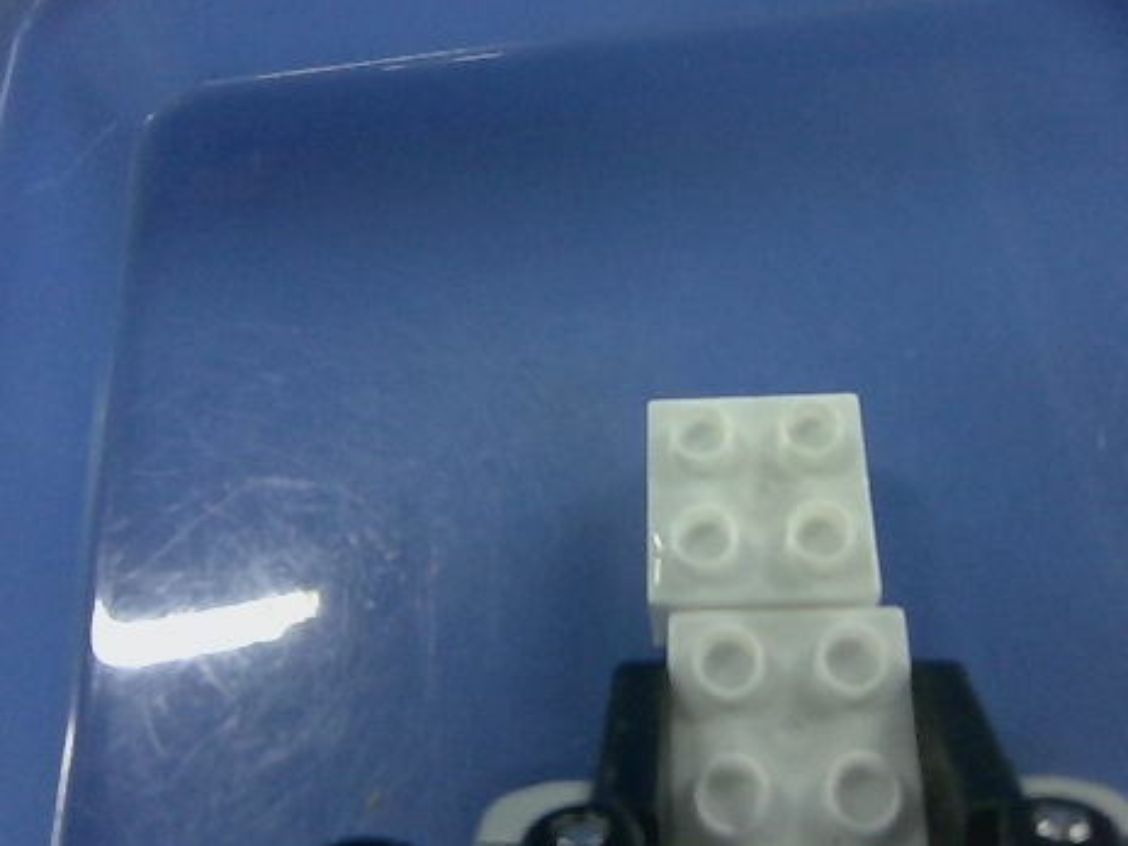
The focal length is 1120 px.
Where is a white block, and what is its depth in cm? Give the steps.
Location: (793, 774)
Endpoints: (668, 749), (916, 745)
Size in the image = √((916 − 668)² + (749 − 745)²) = 248 px
Real size ≈ 3.1 cm
Distance from the camera = focal length × real size ÷ size in the image = 1120 × 3.1 ÷ 248 = 14.0 cm
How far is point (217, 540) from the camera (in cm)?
17.8
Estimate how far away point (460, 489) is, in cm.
18.2
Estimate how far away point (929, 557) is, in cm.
17.5
